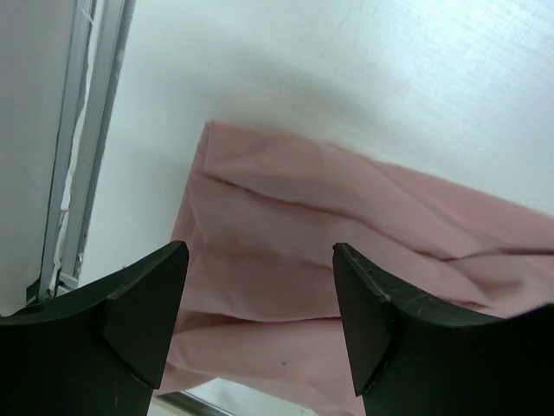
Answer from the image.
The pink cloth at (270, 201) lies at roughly nineteen centimetres from the camera.
